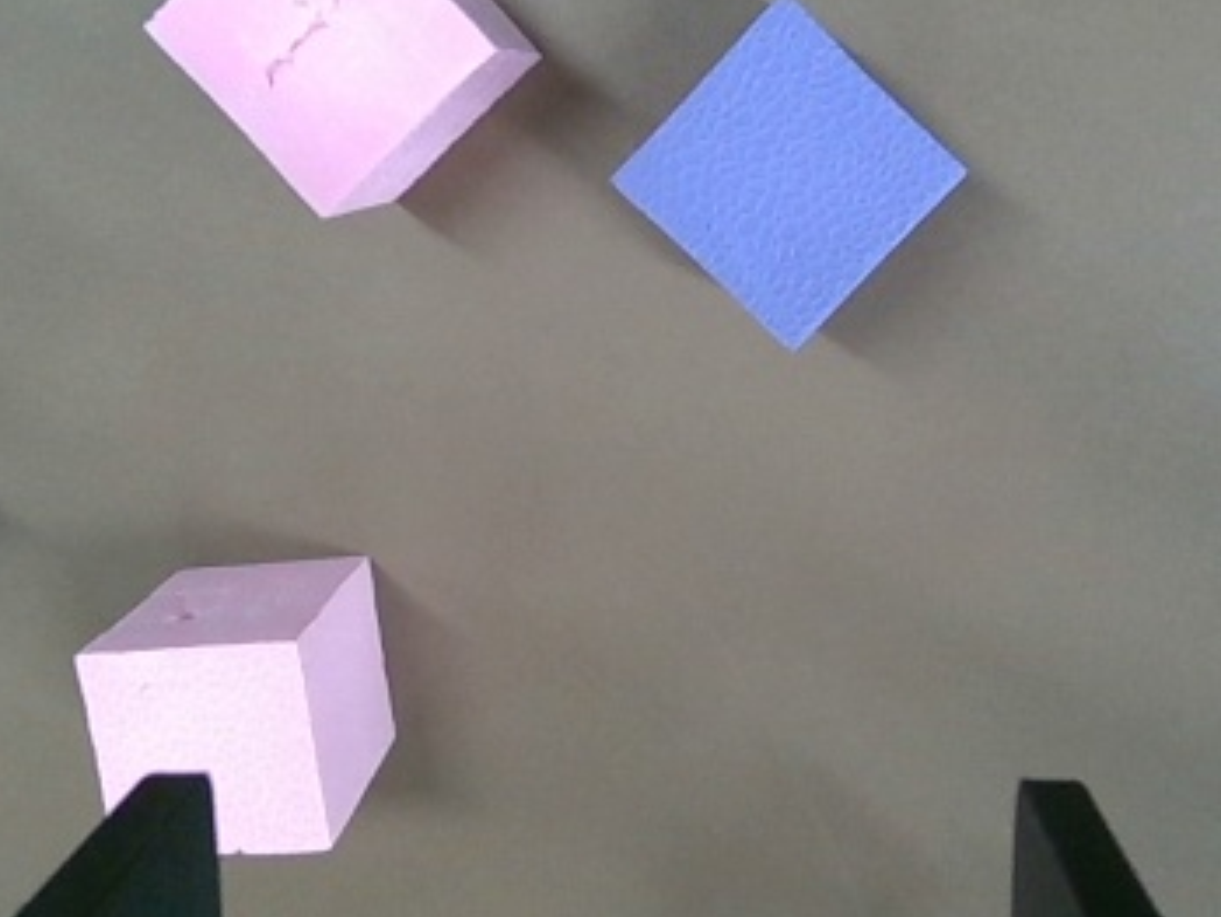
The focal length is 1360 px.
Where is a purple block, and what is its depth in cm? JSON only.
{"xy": [243, 677], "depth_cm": 35.1}
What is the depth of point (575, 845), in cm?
42.3
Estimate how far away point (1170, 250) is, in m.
0.38
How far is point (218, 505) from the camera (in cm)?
40.9
